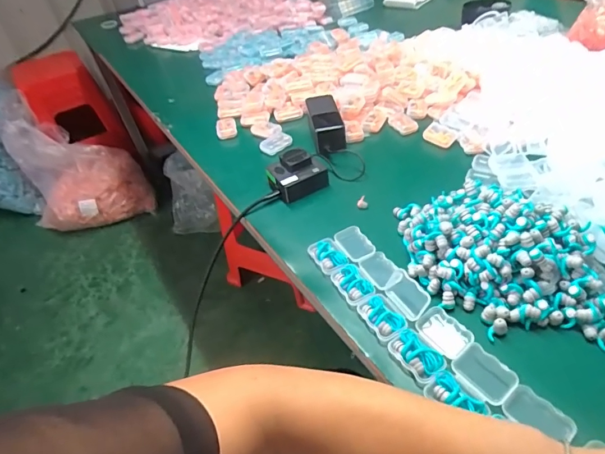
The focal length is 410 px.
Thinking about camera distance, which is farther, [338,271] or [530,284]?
[338,271]

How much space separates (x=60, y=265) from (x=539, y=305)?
6.143ft

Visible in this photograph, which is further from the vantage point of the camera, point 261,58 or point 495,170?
point 261,58

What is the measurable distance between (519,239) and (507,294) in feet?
0.201

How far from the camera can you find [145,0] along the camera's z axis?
5.925ft

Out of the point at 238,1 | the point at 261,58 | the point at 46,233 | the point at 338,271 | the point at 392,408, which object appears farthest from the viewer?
the point at 46,233

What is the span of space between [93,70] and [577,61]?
2327 mm

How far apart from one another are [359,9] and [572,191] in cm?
99.8

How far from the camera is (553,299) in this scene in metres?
0.417

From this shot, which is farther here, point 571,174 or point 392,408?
point 571,174

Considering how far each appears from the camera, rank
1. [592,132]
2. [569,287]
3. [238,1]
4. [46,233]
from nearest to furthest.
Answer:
[569,287] < [592,132] < [238,1] < [46,233]

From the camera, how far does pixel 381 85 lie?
808 mm

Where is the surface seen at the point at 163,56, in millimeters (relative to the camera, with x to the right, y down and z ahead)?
(-428, -530, 1299)

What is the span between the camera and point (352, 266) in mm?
500

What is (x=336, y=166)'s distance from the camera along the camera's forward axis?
69.6 centimetres

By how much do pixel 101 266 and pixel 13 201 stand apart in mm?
727

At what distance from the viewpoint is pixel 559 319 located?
0.410m

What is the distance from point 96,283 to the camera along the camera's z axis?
5.408 ft

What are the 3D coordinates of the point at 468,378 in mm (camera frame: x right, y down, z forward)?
(163, 147, 387)

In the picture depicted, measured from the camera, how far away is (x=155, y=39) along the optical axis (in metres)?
1.312

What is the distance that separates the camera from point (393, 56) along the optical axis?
86.8 cm

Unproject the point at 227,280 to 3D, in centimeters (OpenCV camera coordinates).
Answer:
(-26.9, 19.5, 152.4)

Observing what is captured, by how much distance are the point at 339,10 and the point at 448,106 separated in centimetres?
67.9
